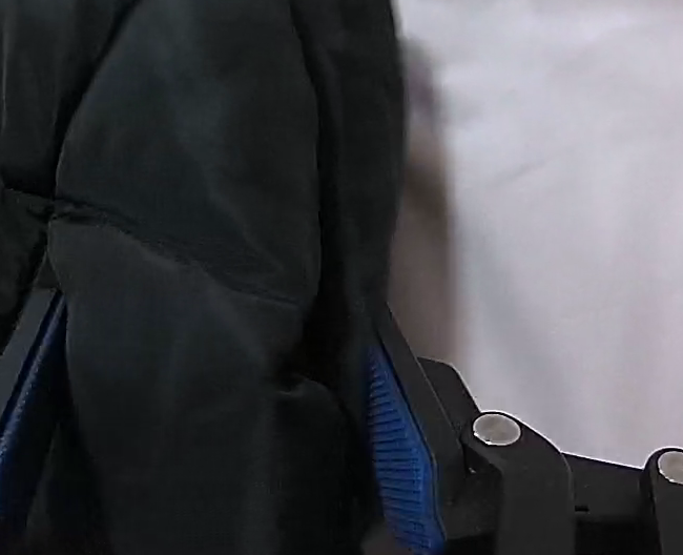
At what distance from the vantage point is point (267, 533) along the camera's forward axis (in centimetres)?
9.7

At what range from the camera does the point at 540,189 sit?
172 millimetres

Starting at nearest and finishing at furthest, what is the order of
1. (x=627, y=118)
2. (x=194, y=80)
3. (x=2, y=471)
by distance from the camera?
(x=2, y=471), (x=194, y=80), (x=627, y=118)

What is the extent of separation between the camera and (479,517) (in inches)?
3.03

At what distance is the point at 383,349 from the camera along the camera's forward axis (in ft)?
0.351

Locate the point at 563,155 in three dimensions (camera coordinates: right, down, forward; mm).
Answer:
(64, -31, 173)

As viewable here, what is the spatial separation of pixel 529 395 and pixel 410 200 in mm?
63

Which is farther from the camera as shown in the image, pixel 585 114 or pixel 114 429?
pixel 585 114

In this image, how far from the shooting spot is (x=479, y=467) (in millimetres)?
82

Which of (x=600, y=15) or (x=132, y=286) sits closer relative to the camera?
(x=132, y=286)

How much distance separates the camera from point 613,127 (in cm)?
17.1

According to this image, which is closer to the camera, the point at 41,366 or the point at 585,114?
the point at 41,366

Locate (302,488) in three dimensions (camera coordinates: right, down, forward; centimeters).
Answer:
(-0.5, 3.5, 10.2)

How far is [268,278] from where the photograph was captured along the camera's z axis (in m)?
0.111

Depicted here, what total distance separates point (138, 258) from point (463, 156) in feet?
0.338

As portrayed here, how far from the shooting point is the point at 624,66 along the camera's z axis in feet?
0.572

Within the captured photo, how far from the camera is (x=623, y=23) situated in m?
0.177

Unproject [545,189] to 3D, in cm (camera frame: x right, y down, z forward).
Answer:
(5.7, -2.2, 17.2)

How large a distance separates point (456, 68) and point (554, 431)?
10.8 cm

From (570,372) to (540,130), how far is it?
0.068 meters

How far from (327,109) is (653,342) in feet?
0.342

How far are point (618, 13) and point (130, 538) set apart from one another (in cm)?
19.1

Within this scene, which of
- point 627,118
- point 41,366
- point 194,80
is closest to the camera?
point 41,366
